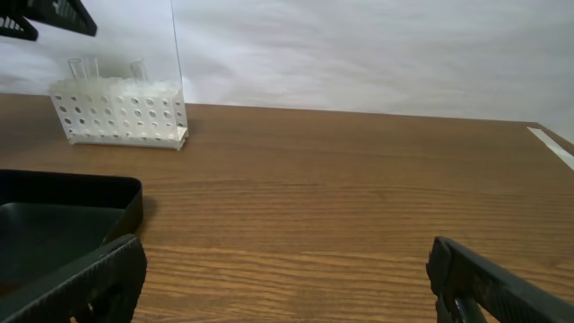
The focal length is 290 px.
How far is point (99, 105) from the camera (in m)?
0.429
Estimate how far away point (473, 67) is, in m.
0.563
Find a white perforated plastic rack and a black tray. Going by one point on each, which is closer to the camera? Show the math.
White perforated plastic rack: at (117, 111), depth ≈ 43.4 cm
Black tray: at (68, 212), depth ≈ 33.6 cm
Comparison: 33.6 < 43.4
Closer to the camera: black tray
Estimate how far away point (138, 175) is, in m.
0.406
